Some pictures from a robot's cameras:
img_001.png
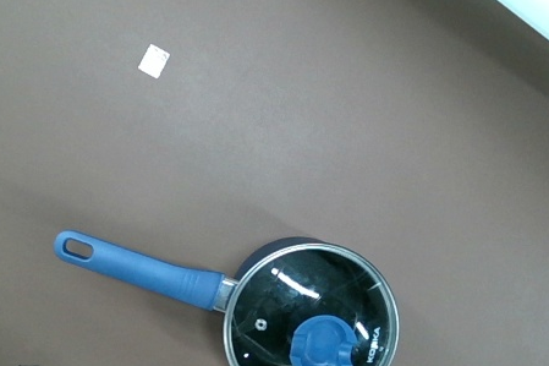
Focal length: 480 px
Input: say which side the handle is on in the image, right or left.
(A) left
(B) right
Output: (A)
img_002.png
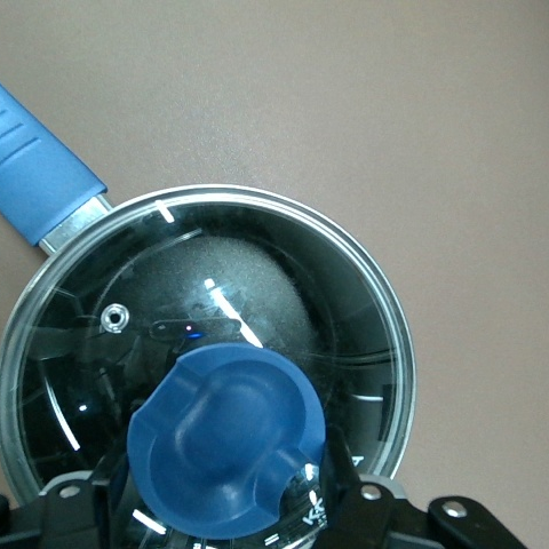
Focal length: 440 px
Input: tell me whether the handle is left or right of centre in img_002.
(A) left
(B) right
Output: (A)
